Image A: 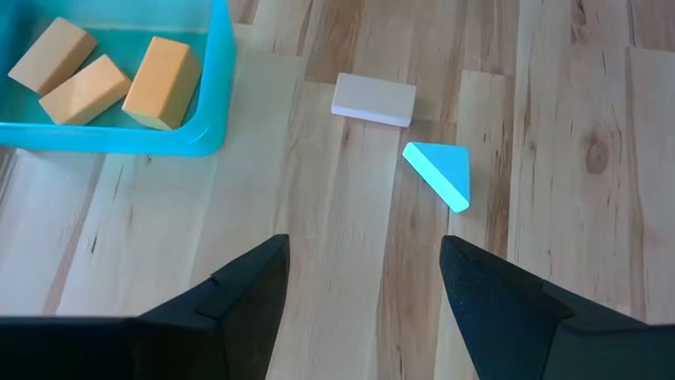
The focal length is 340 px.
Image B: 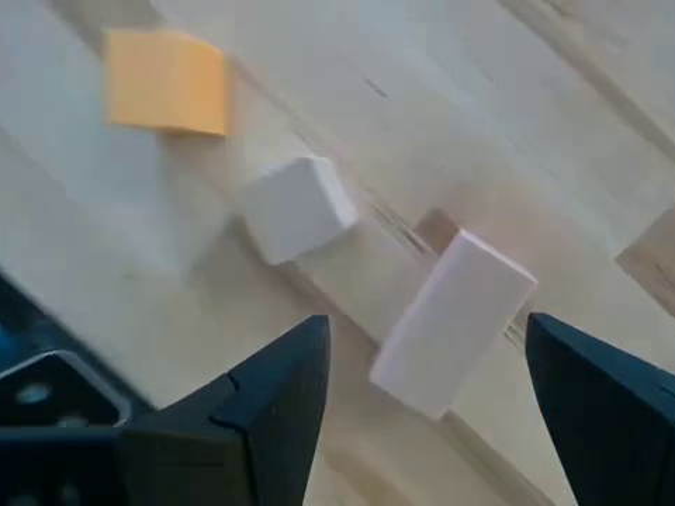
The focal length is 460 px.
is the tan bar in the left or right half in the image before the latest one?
left
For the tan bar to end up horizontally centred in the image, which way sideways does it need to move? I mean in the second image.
left
